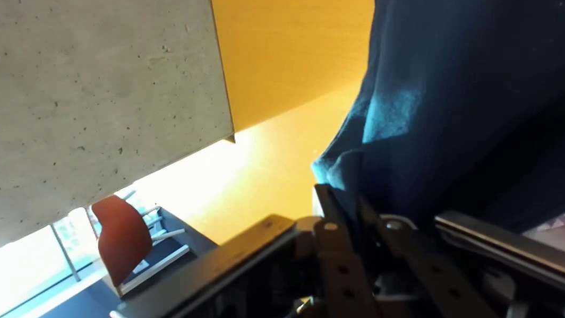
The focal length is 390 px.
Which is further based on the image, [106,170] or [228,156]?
[228,156]

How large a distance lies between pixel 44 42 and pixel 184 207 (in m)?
0.836

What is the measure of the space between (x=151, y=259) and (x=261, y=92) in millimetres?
3090

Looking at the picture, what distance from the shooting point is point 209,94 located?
35.36 inches

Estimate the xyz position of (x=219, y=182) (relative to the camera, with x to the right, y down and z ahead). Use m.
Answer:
(-0.184, 0.070, 1.133)

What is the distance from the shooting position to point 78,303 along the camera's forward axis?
3286mm

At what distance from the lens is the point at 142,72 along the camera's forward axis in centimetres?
77.4

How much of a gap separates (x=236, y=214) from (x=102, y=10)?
2.127 ft

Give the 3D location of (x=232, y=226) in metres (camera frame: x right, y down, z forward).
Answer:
(-0.155, 0.210, 1.192)

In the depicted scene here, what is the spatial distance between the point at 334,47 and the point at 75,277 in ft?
12.475

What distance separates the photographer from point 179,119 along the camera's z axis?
2.848ft

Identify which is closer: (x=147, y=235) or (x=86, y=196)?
(x=86, y=196)

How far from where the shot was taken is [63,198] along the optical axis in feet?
2.416

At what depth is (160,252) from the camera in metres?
3.561

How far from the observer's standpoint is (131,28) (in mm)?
731

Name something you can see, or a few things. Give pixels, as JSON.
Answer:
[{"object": "shirt", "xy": [470, 85]}]

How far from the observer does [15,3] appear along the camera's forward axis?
0.603 m

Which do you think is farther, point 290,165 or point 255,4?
point 290,165
